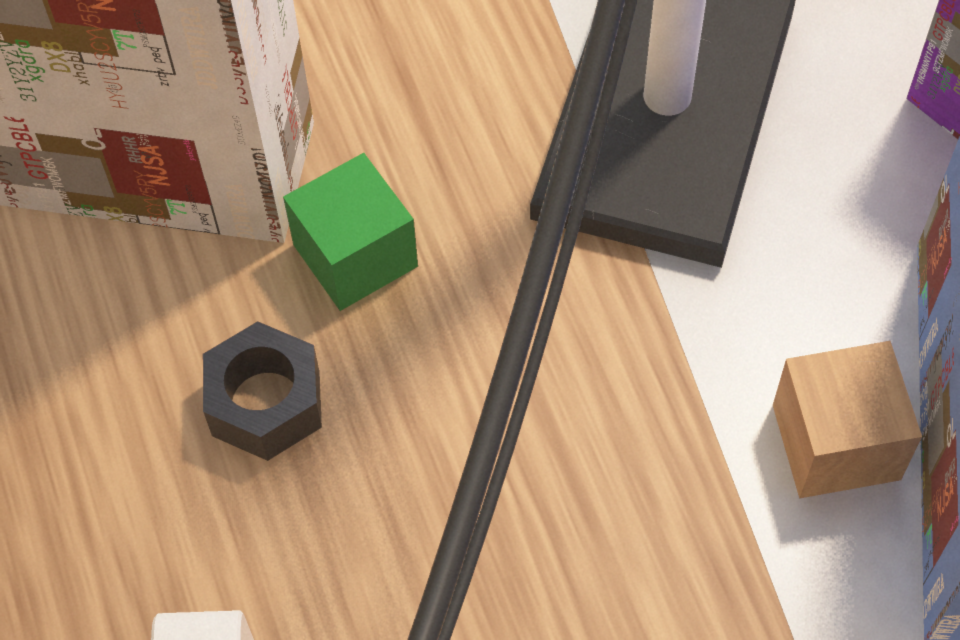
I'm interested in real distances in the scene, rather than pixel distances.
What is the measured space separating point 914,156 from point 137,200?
0.290 m

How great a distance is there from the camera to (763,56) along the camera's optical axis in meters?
0.686

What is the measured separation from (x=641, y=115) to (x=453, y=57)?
0.270ft

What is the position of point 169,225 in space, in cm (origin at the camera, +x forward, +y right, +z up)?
(67.0, -11.5, 3.5)

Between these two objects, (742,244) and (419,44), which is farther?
(419,44)

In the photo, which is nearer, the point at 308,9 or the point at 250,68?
the point at 250,68

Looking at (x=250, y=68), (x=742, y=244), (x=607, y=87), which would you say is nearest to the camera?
(x=607, y=87)

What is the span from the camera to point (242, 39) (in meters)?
0.562

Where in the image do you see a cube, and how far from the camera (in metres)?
(845, 419), 0.591 metres

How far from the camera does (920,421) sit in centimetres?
62.8

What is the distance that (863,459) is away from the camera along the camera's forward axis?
0.596 m

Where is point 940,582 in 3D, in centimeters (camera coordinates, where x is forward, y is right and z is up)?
(57.3, 14.6, -8.3)

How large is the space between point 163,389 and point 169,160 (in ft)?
0.266

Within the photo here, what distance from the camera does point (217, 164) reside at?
0.626 metres

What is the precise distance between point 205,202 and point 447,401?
0.113 meters

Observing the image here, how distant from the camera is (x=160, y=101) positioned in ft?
1.958

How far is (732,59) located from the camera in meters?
0.685

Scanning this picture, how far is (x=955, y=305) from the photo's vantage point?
1.915ft
